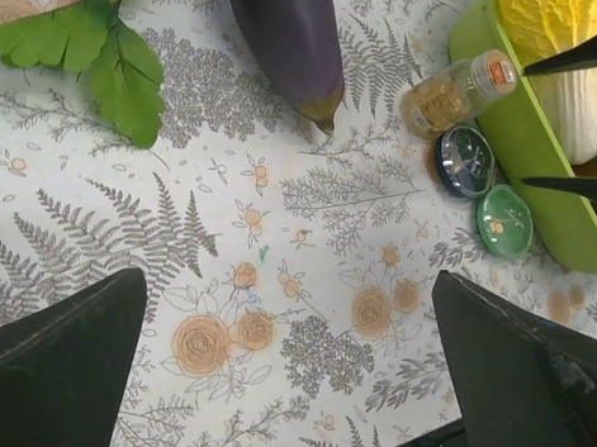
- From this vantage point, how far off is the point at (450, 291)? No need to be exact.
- 14 centimetres.
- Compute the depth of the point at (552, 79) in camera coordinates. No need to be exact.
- 45 centimetres.
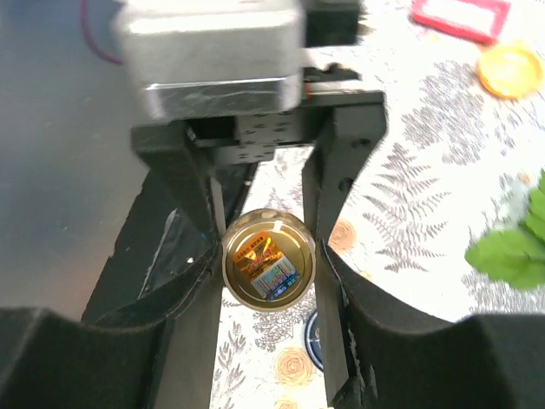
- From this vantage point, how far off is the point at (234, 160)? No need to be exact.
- 21 centimetres.
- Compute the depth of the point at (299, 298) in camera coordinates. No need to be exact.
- 15 centimetres.
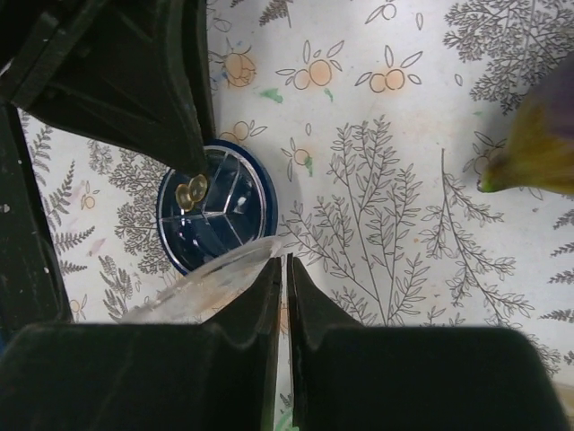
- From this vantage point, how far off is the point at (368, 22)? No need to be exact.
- 17 centimetres.
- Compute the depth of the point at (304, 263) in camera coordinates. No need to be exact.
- 19 centimetres.
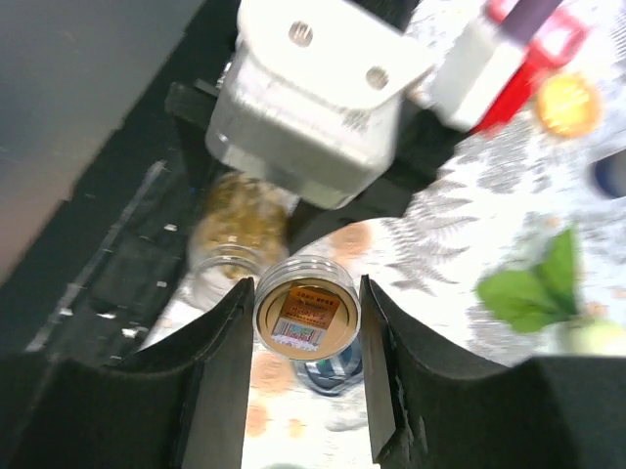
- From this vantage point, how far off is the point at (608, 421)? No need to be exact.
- 3 centimetres.
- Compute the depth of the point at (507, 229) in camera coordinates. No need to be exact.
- 41 centimetres.
